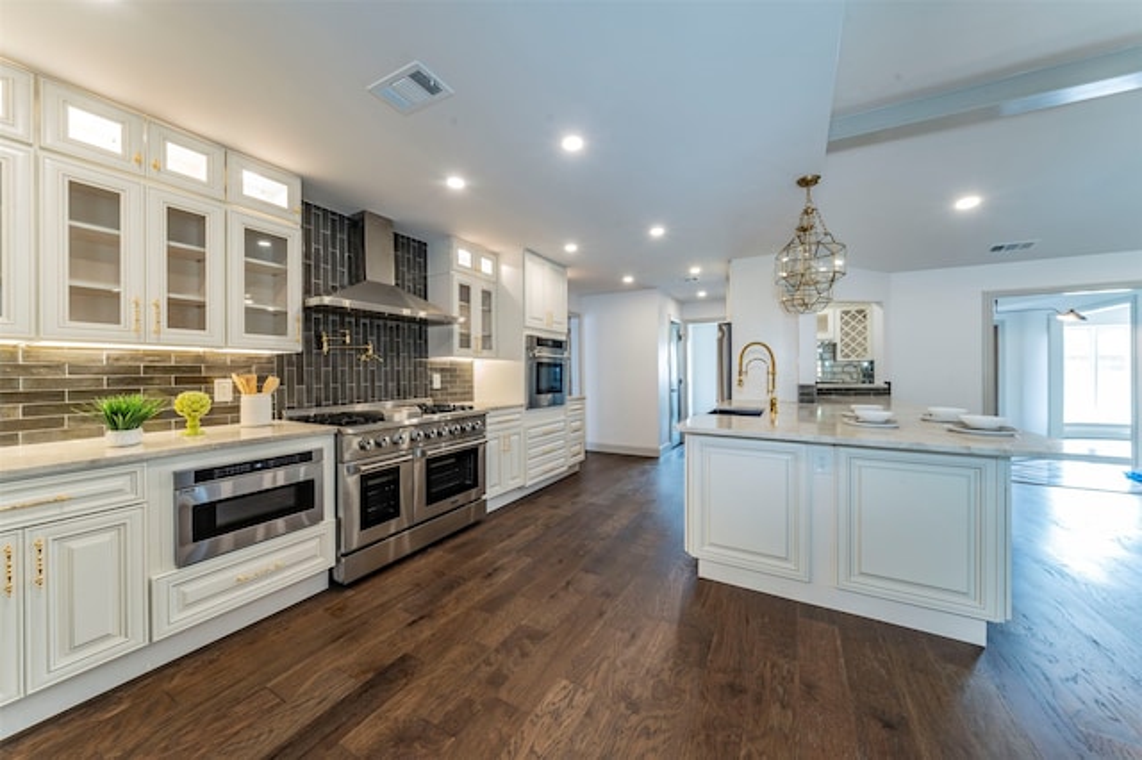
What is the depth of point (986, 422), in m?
2.11
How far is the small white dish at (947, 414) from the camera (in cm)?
266.6
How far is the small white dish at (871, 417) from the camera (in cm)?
245.7
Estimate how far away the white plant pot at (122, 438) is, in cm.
184.0
